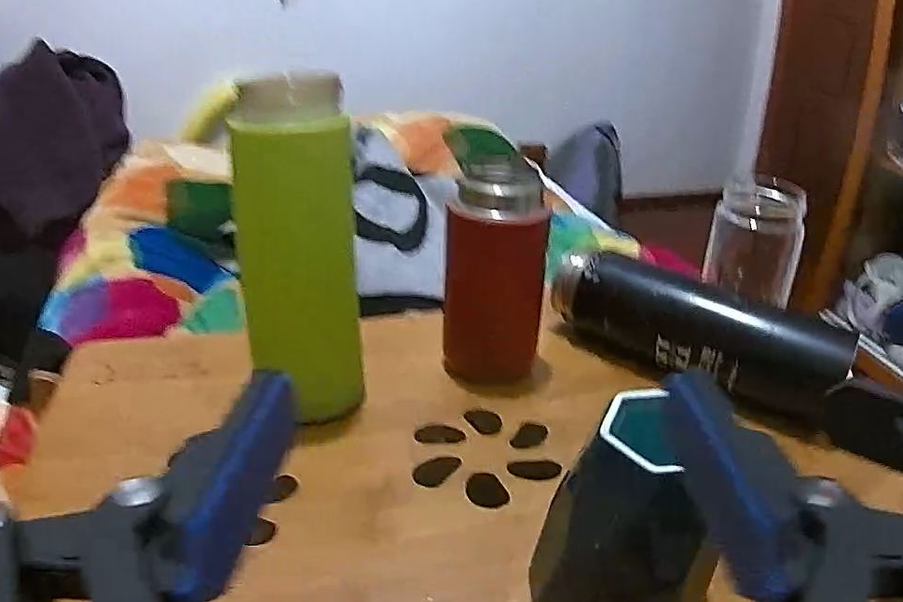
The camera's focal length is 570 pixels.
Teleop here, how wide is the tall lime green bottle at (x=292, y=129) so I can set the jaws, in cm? 6.0 cm
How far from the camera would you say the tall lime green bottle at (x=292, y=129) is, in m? 0.245 m
